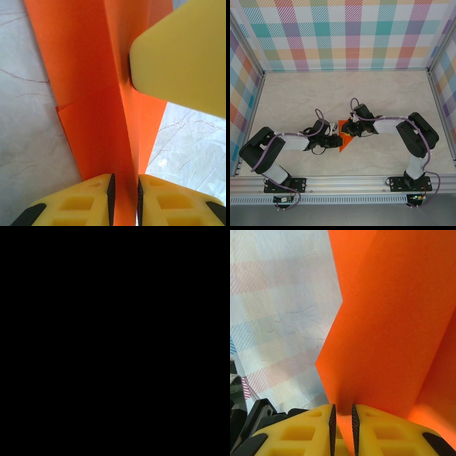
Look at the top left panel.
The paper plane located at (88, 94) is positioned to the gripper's left.
